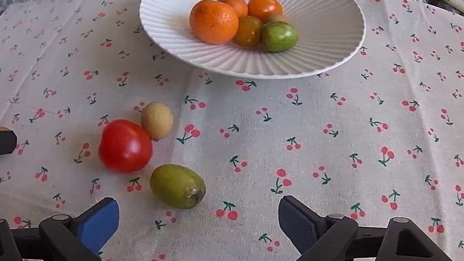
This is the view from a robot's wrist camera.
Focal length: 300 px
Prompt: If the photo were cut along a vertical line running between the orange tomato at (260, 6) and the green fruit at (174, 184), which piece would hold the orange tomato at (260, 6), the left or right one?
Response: right

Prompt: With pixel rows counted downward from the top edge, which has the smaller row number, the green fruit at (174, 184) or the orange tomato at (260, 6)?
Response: the orange tomato

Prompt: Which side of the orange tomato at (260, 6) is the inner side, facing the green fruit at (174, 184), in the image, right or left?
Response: left

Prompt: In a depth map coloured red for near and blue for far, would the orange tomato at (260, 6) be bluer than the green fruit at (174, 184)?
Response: yes

